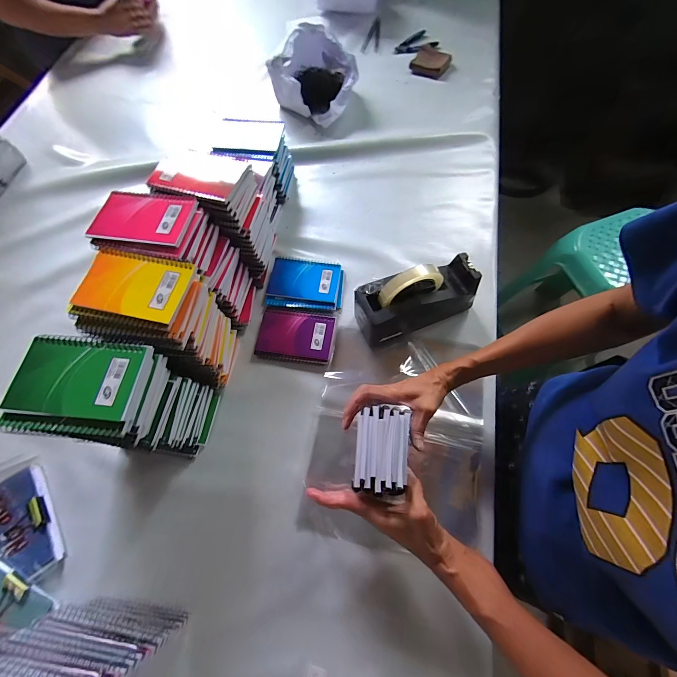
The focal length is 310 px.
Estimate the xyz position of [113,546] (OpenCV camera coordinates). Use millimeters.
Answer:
(-320, 296, 448)

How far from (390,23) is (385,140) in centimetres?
52.8

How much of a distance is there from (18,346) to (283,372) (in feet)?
1.641

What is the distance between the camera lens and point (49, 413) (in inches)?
12.62

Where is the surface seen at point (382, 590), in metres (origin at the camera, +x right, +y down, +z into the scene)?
(0.061, 0.345, 0.430)

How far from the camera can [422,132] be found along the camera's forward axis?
752 millimetres

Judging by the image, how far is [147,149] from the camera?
831mm

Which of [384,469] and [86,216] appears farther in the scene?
[86,216]

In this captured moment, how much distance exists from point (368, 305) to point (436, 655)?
0.478 meters

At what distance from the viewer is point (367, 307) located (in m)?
0.485

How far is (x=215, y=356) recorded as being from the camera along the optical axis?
1.588 ft

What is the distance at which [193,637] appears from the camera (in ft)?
1.333

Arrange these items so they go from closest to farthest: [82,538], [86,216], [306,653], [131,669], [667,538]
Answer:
[667,538] < [131,669] < [306,653] < [82,538] < [86,216]

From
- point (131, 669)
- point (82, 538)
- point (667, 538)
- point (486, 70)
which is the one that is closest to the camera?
point (667, 538)

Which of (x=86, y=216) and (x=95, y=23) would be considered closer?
(x=86, y=216)

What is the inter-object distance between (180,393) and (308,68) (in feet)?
2.887

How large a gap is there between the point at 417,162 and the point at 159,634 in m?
0.908

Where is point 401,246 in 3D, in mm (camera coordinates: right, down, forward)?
(129, -190, 647)

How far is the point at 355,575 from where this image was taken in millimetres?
433

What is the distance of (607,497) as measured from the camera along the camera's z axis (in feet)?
0.885

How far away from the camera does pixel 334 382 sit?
542 millimetres

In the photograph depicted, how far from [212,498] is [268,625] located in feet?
0.596
